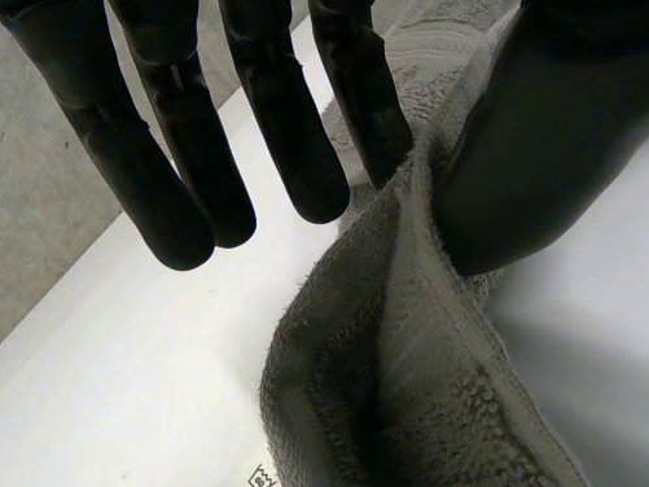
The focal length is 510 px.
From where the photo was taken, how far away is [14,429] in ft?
1.287

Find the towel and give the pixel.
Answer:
[428, 439]

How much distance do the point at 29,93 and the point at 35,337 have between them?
0.905ft

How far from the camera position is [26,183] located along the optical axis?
59.2 centimetres

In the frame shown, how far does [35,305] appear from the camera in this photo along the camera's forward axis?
2.023 feet

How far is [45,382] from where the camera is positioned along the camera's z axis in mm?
412

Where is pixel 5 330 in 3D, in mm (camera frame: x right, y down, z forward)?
(-385, 106, 606)

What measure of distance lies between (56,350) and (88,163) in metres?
0.265

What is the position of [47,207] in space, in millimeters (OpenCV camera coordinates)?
(-333, -43, 608)

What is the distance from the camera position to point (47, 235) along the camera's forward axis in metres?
0.613

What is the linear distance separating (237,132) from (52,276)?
298 millimetres

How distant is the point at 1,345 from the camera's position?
23.39 inches

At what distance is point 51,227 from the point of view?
2.012 ft

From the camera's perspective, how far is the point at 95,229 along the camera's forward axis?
0.638 m
